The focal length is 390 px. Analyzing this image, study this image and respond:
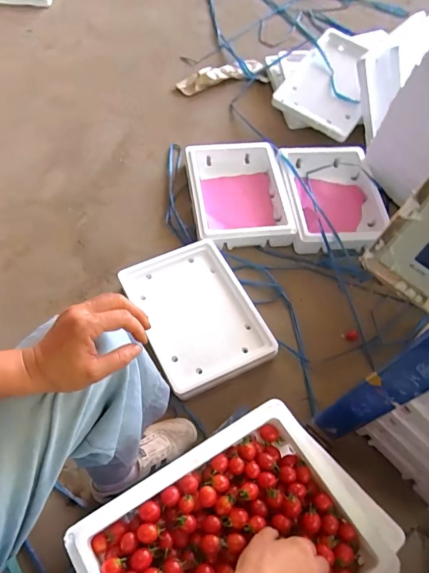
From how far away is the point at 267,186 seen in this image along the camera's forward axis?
1.211m

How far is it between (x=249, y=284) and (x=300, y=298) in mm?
135

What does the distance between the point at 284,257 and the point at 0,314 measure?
74.9 centimetres

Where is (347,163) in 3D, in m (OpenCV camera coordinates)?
(0.387, -0.350, 1.250)

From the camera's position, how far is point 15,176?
1149mm

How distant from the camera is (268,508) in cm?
50.1

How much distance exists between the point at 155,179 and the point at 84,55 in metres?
0.647

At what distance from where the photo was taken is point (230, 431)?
53.6 cm

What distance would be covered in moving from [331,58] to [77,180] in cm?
88.0

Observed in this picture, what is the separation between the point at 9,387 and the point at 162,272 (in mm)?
649

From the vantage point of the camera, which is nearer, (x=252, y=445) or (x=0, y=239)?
(x=252, y=445)

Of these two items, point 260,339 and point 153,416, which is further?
point 260,339

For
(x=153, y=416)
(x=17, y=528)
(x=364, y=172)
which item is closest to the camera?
(x=17, y=528)

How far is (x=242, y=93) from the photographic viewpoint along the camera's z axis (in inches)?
55.97

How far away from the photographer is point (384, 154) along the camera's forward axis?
3.882ft

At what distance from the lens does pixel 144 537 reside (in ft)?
1.489

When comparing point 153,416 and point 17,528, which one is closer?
point 17,528

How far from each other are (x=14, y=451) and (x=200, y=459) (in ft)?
0.779

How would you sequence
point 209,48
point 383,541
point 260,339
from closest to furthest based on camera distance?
point 383,541 < point 260,339 < point 209,48

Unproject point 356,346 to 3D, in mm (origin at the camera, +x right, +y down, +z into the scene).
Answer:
(340, 150, 963)

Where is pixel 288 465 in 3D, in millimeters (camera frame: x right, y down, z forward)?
(104, 253, 535)

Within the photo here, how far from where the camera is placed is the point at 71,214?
1105 mm

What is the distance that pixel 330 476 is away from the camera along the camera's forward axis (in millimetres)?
528
